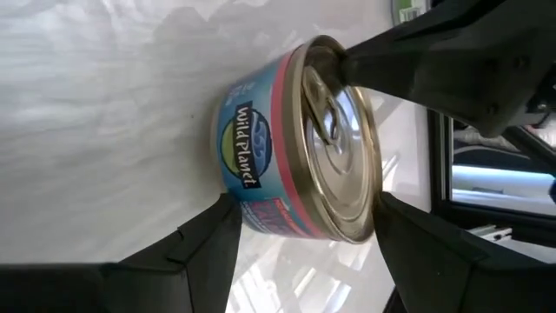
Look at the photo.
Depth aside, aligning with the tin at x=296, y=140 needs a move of 0.5 cm to the left and 3.0 cm up.
